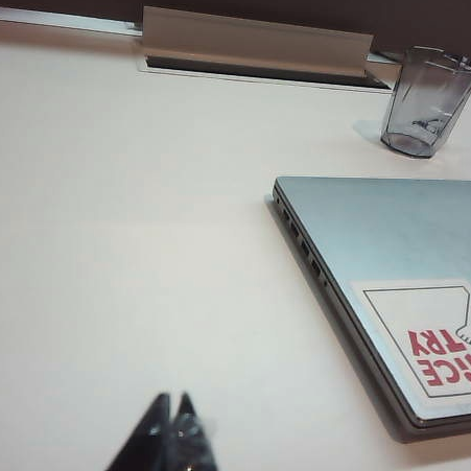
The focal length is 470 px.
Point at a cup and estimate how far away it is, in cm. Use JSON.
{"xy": [437, 79], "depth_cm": 48.6}
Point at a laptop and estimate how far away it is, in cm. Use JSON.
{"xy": [427, 267], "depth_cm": 33.8}
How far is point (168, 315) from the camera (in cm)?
29.1
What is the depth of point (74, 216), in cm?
35.5
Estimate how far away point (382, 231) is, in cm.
36.6
